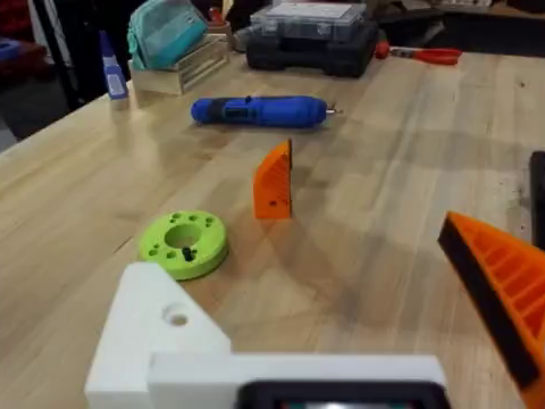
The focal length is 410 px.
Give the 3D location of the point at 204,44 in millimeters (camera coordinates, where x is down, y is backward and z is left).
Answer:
(-319, -825, 136)

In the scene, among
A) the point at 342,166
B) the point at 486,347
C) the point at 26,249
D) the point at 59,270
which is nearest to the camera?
the point at 486,347

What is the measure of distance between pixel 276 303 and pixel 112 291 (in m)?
0.155

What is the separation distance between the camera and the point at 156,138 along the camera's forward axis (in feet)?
2.059

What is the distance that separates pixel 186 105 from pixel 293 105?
216 mm

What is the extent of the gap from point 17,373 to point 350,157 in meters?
0.444

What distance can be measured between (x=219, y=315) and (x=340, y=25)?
604mm

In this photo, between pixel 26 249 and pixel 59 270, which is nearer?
pixel 59 270

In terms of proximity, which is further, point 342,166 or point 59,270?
point 342,166

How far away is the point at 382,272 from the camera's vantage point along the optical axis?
401mm

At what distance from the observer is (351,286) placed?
38.7 centimetres

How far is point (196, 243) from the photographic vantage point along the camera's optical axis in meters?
0.404

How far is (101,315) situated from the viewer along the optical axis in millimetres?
360

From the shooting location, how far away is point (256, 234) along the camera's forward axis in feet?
1.457

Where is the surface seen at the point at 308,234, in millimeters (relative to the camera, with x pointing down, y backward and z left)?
(32, -444, -38)

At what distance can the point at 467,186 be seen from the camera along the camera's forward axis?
508 millimetres

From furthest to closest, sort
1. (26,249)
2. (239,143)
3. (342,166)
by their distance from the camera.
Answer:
(239,143), (342,166), (26,249)

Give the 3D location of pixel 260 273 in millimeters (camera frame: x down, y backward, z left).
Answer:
(66, -399, 12)

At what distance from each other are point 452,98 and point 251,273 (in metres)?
0.505

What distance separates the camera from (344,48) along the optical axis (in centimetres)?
76.7

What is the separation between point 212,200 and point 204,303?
157mm

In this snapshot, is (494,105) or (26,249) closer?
(26,249)

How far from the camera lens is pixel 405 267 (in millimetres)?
407
